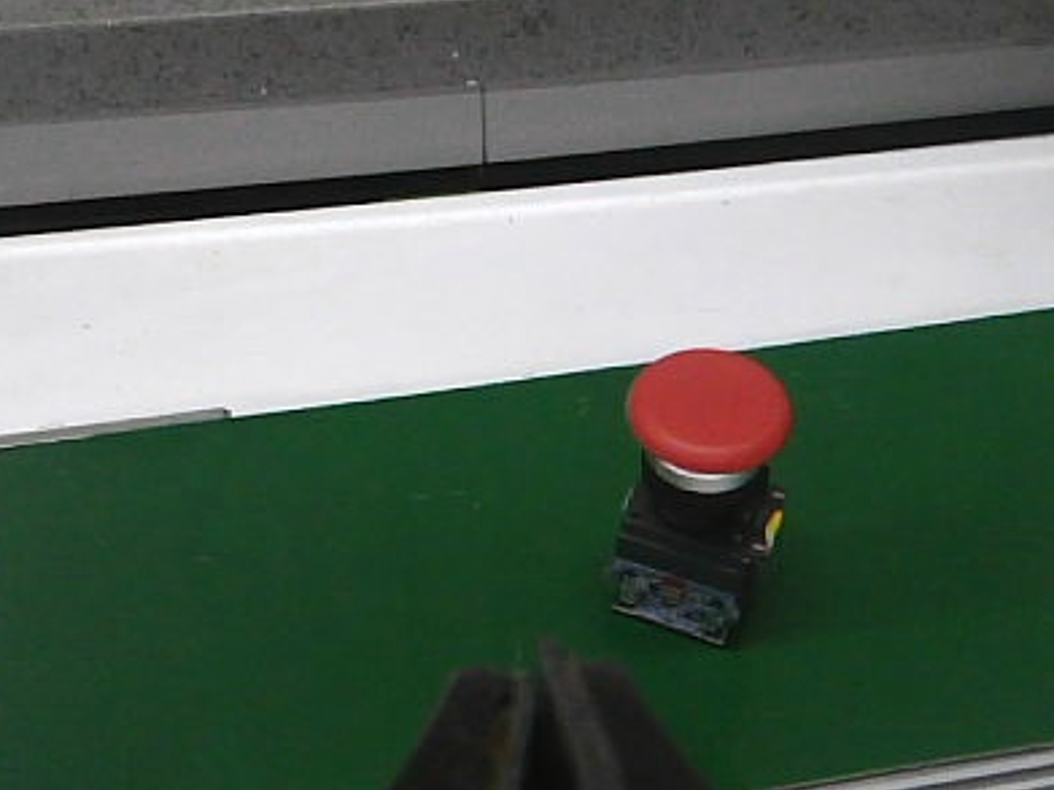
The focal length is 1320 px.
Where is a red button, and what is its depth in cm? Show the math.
Location: (707, 408)
Endpoints: (629, 411), (791, 411)
Apparent span = 791 − 629 = 162 px
True span ≈ 3.6 cm
Distance = focal length × true span / apparent span = 1320 × 3.6 / 162 = 29.3 cm
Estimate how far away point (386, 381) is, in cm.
50.9
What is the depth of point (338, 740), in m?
0.33
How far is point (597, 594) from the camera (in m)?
0.36
